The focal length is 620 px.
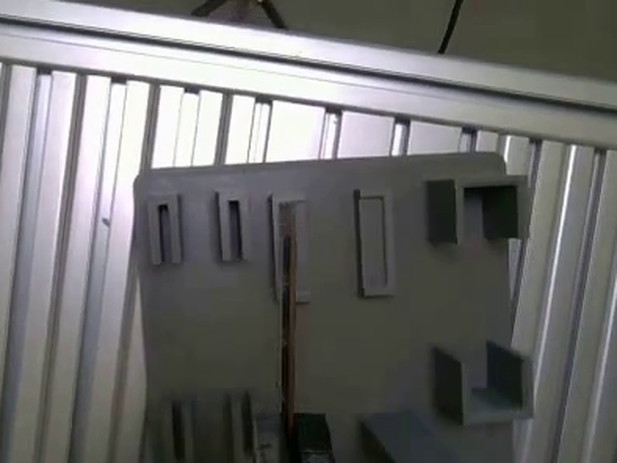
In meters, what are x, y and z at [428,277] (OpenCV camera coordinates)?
(0.066, 0.026, 0.354)

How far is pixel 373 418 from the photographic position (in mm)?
347

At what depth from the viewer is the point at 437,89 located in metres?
0.360

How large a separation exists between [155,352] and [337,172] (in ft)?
0.455

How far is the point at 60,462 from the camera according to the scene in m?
0.325

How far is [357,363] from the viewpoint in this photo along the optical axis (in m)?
0.348

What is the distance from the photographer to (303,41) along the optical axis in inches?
13.44

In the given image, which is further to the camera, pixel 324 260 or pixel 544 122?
pixel 544 122

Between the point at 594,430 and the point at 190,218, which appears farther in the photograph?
the point at 594,430

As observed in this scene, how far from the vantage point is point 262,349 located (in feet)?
1.108

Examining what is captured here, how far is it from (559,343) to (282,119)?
0.208 m

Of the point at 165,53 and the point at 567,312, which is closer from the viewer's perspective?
the point at 165,53

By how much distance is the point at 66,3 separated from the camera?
31.4 centimetres

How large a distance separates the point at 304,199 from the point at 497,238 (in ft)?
0.355

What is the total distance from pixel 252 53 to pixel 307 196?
0.083 meters

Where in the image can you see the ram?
(285, 318)

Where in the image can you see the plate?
(205,330)

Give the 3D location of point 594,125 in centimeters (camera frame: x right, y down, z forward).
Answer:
(16.3, -6.1, 37.7)

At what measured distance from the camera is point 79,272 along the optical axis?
1.062ft
